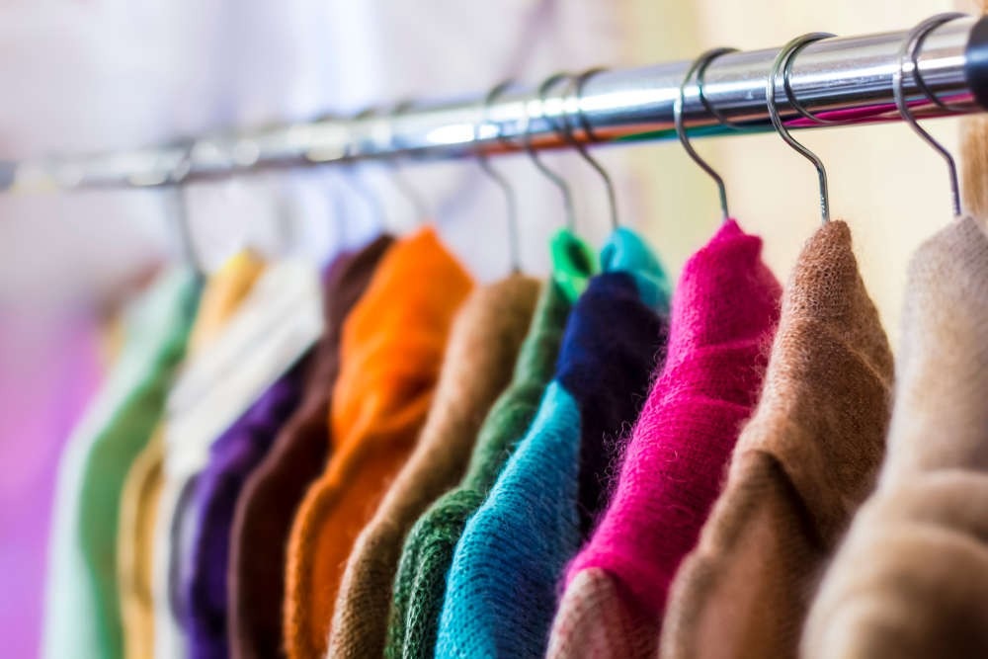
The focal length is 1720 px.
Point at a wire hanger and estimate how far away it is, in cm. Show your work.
Location: (904, 105)
Opposite edges: (914, 28), (953, 215)
Apparent size = √((953 − 914)² + (215 − 28)²) = 191 px
Real size ≈ 9.0 cm
Distance from the camera = focal length × real size / apparent size = 1720 × 9.0 / 191 = 81.0 cm
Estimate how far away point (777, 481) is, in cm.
73.7
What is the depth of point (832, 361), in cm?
79.3
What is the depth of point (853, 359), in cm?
80.6
